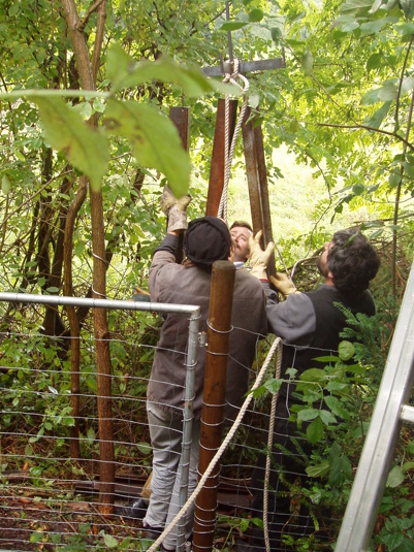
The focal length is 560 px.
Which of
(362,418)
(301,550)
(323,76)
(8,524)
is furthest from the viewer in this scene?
(323,76)

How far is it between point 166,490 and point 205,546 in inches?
19.0

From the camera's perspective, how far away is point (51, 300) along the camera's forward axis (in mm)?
2434

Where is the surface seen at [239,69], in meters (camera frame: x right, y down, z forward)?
(0.16, -1.01, 2.79)

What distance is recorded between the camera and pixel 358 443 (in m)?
2.03

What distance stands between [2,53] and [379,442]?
4087 mm

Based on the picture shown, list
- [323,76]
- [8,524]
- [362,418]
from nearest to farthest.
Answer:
[362,418]
[8,524]
[323,76]

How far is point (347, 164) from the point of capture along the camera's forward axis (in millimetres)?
5028

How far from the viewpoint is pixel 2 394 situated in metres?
3.95

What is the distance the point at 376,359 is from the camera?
6.35 feet

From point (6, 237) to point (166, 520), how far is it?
245 cm

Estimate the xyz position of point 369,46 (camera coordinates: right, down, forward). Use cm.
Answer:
(133, -187, 467)

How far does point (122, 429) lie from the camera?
3.96 metres

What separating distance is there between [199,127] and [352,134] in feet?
4.86

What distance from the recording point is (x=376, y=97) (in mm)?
1699

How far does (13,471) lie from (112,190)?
1.96m

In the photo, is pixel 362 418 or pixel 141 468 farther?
pixel 141 468

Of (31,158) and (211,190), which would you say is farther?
(31,158)

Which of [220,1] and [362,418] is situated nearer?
[362,418]

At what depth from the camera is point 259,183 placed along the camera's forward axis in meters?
3.04

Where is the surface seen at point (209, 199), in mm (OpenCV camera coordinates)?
(11, -406, 3008)

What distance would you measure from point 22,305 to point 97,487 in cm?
157

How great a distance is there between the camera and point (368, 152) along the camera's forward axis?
564 centimetres
